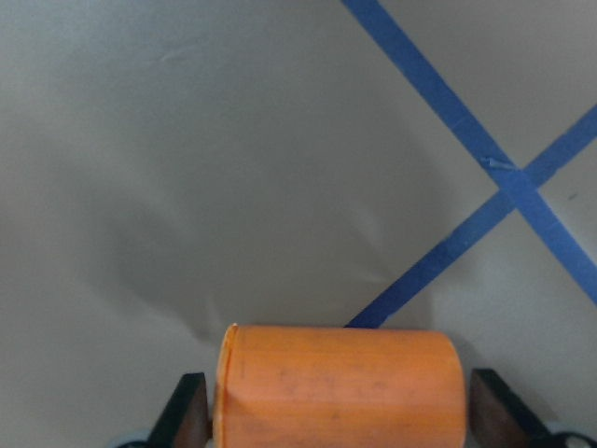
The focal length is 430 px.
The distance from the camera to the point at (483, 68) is 0.161 m.
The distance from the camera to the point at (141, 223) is 0.172 m.
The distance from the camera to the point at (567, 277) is 0.176 m.
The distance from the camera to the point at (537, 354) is 0.182 m.
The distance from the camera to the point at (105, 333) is 0.181 m.
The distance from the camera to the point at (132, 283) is 0.177 m.
